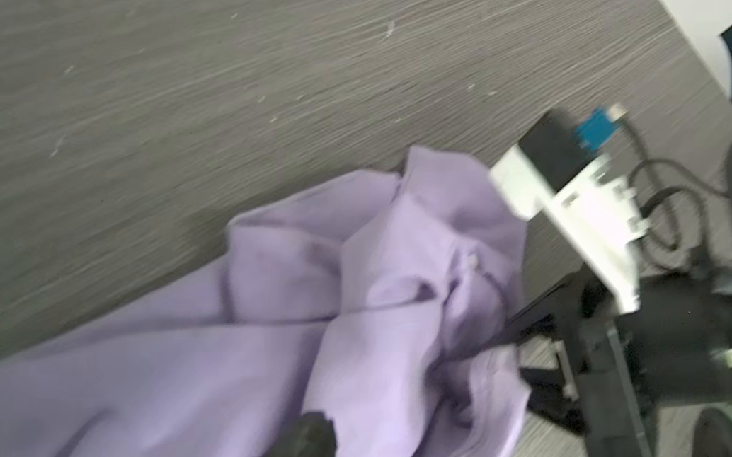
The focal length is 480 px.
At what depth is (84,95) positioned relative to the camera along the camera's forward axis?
0.30m

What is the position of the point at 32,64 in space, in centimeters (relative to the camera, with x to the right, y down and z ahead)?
(-16.7, -8.4, 30.2)

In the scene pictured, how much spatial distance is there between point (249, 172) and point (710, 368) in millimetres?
263

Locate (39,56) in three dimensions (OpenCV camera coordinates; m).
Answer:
(-0.165, -0.089, 0.304)

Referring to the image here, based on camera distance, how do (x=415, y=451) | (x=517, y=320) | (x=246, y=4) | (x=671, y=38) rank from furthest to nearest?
(x=671, y=38) > (x=246, y=4) > (x=415, y=451) > (x=517, y=320)

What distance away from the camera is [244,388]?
277mm

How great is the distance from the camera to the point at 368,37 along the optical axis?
0.35 meters

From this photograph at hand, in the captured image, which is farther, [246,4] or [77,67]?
[246,4]

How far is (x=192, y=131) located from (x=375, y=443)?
0.628 ft

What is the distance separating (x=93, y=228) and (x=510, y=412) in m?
0.23

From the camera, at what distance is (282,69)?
33.1 cm

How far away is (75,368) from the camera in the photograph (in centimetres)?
26.8

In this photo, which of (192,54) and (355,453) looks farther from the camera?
(192,54)

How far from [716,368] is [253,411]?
0.22 metres

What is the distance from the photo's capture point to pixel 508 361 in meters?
0.25

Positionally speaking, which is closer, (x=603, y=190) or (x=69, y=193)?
(x=603, y=190)

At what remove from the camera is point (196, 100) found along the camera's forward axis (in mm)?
314

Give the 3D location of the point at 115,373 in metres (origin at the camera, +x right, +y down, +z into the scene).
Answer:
(-0.108, 0.060, 0.270)

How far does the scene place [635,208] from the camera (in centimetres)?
20.0

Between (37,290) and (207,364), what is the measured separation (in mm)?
80

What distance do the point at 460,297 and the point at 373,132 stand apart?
0.12 meters

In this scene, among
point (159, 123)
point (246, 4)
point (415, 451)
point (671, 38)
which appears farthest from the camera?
point (671, 38)

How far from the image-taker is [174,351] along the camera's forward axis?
10.85 inches
